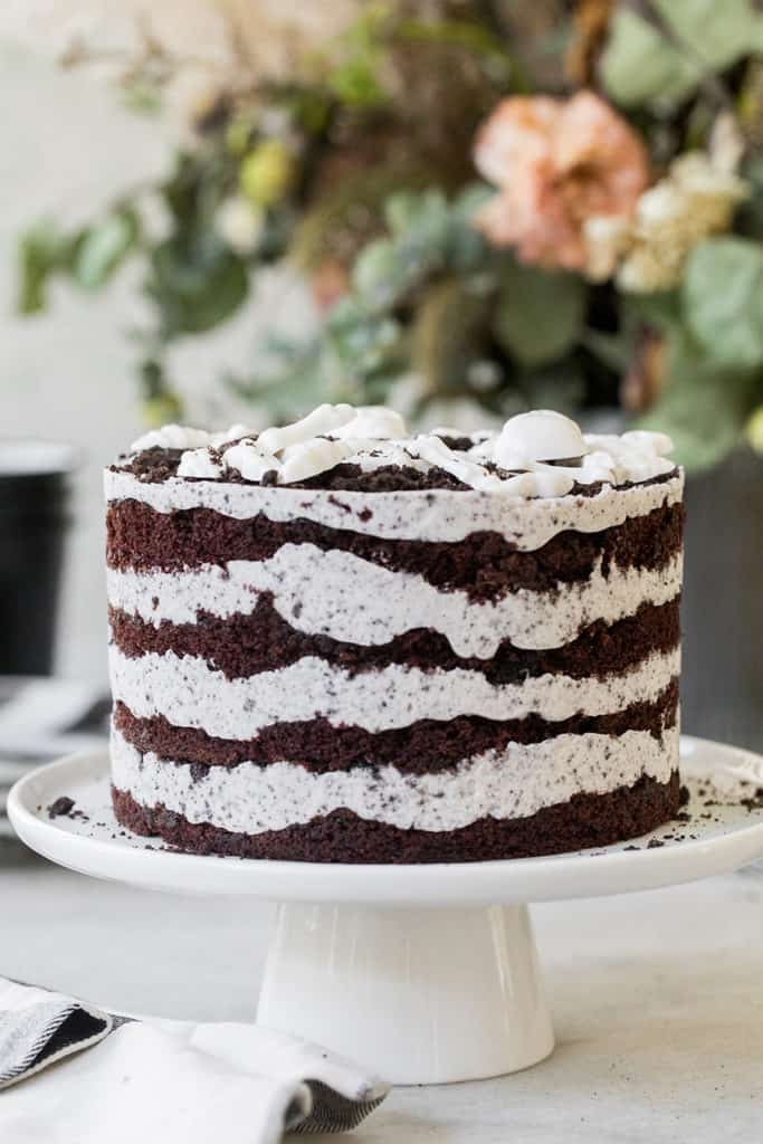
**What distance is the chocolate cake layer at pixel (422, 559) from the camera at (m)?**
0.921 m

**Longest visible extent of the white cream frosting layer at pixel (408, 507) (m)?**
0.187 m

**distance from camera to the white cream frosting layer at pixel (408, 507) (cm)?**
91.6 cm

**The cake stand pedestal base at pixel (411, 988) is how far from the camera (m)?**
0.977 m

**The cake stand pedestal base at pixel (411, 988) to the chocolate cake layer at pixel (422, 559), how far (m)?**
0.160 m

